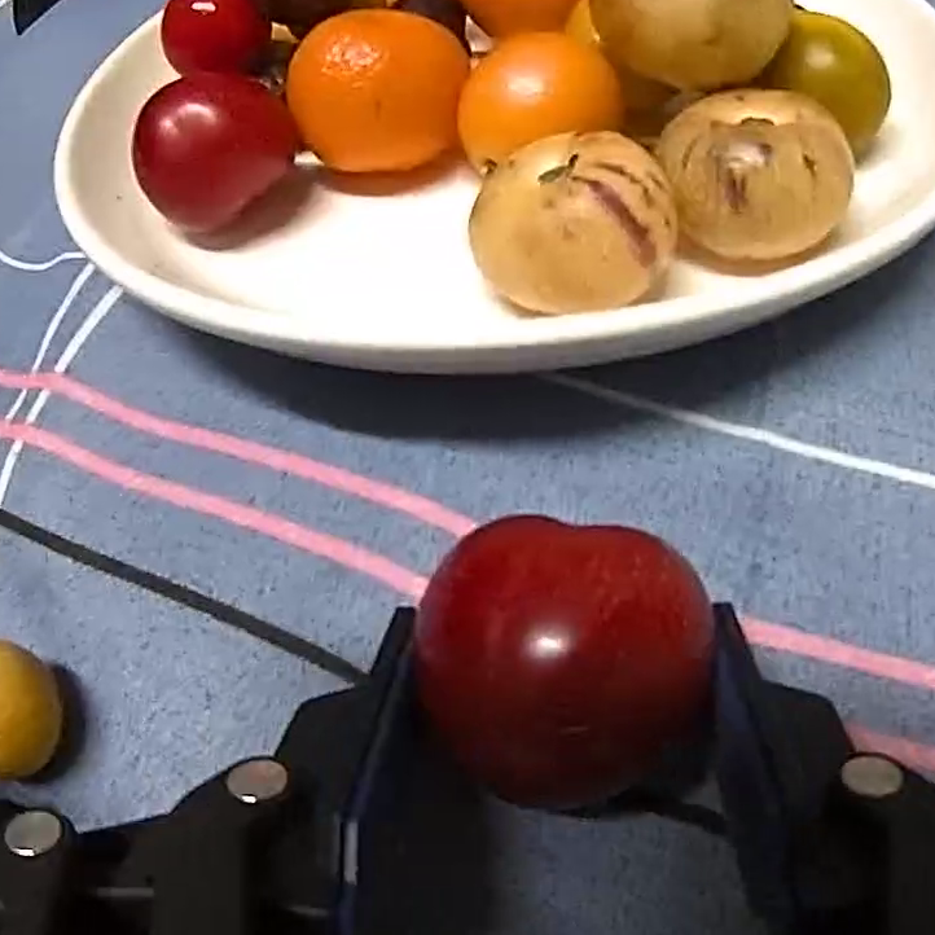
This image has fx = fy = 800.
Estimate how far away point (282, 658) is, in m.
0.13
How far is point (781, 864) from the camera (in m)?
0.07
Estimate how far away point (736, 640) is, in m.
0.11
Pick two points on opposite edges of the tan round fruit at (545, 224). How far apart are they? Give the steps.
Physical size ~ 3.8 cm
Opposite edges: (470, 231), (673, 213)
Size in the image = sqrt((673 - 470)**2 + (231 - 213)**2) = 204 px
